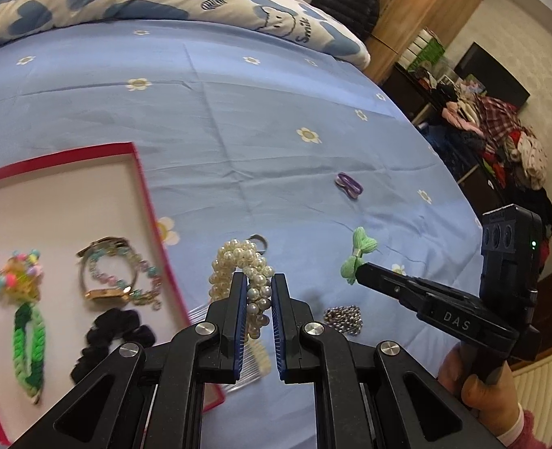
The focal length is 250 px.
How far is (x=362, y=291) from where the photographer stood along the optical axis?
0.30 meters

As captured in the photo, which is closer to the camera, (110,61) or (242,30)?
(110,61)

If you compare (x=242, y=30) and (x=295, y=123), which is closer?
(x=295, y=123)

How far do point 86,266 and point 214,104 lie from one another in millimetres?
332

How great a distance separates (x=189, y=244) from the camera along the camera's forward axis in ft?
0.81

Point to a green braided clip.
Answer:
(30, 347)

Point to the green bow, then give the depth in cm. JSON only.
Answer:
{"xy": [356, 254], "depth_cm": 21.4}

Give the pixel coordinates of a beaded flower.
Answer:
(15, 279)

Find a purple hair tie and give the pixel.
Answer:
(348,185)

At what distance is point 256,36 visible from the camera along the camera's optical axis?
682mm

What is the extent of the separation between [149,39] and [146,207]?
0.54 m

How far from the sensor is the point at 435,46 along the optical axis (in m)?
1.38

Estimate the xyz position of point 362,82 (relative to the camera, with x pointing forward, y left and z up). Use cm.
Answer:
(89.7, -37.7, 59.7)

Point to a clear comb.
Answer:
(254, 358)

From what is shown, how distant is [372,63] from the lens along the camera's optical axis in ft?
5.72

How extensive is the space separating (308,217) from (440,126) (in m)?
1.88

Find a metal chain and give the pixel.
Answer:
(344, 319)

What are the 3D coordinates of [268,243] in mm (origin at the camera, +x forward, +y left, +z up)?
(287, 9, -22)

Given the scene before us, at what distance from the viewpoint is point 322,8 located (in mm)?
1434

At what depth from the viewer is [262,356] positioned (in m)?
0.20

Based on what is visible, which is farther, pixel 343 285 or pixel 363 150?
pixel 363 150

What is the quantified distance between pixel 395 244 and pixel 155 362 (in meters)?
0.40

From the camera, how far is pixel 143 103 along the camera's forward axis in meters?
0.32
